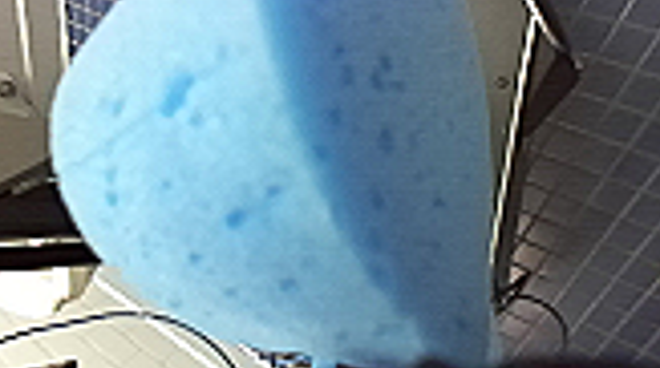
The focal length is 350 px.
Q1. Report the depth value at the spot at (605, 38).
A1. 546 millimetres.

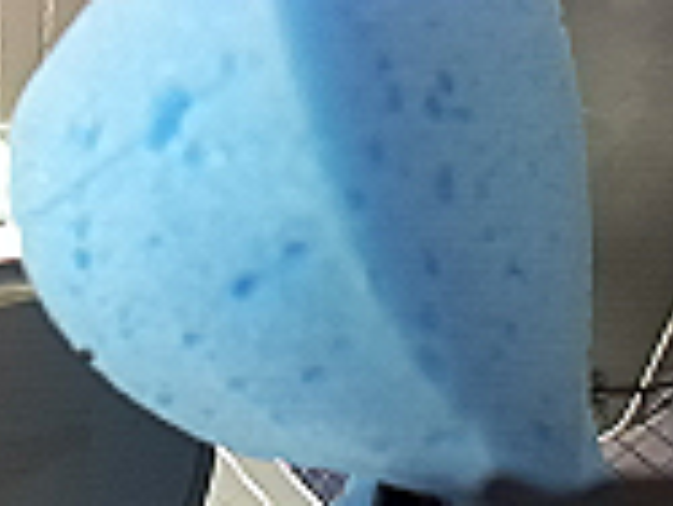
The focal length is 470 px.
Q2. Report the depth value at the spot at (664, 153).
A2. 369 millimetres.

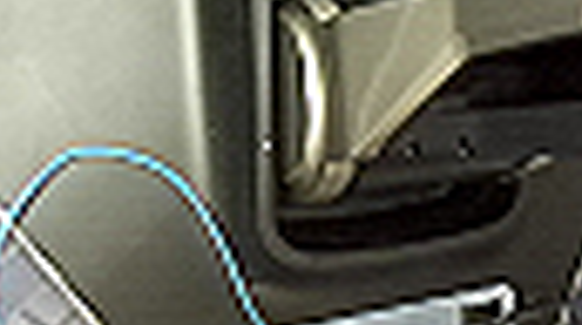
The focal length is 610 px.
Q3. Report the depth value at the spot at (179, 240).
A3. 374 millimetres.

